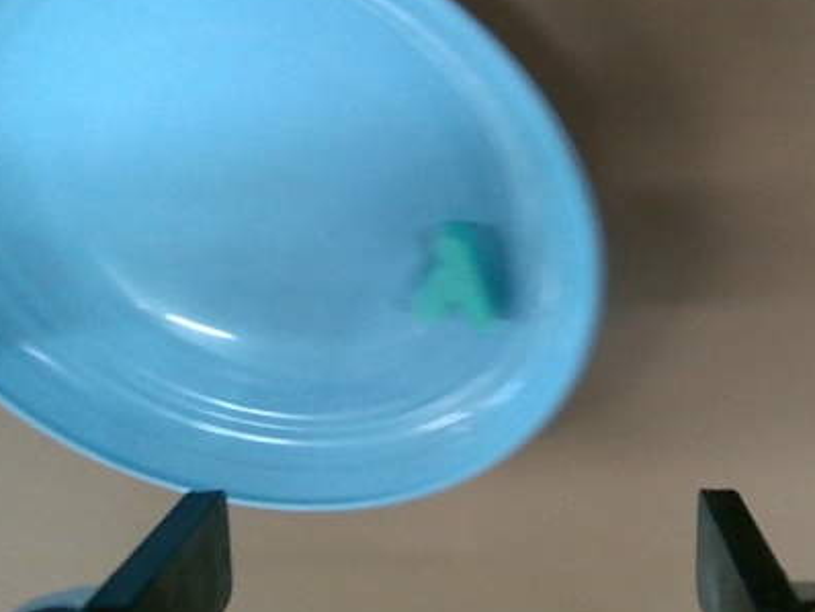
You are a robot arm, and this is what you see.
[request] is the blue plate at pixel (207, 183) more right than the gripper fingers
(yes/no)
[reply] No.
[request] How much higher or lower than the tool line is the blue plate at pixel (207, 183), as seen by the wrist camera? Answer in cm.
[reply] 6.4 up
